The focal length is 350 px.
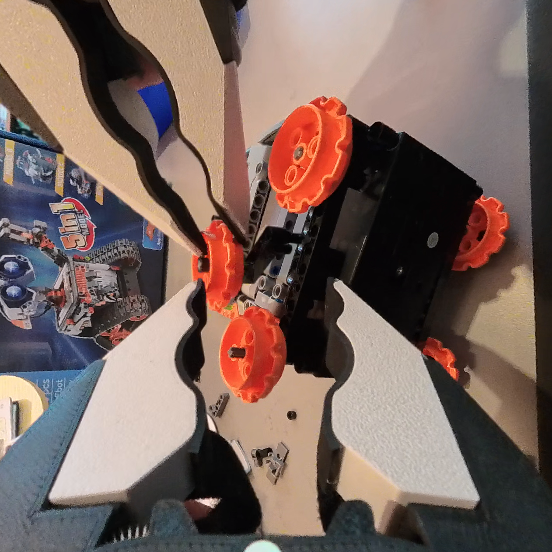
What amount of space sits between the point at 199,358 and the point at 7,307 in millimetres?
376

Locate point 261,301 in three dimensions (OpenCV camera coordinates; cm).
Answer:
(-0.7, 1.3, 16.1)

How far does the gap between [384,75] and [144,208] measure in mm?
211

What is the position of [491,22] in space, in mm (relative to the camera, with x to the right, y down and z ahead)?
(119, -137, 219)

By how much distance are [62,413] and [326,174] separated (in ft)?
0.35

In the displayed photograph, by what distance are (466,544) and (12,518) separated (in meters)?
0.07

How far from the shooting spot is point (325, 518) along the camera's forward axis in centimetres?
24.3

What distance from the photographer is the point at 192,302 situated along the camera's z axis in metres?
0.12

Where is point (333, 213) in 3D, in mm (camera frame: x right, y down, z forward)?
(23, -24, 146)

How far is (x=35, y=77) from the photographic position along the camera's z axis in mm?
118

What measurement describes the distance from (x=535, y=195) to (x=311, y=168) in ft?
0.40

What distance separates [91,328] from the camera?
420 millimetres

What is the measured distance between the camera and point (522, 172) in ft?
0.64

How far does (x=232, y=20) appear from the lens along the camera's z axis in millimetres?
122

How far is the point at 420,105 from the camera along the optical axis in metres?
0.24

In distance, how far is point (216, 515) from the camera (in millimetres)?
283

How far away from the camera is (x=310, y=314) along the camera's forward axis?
150mm
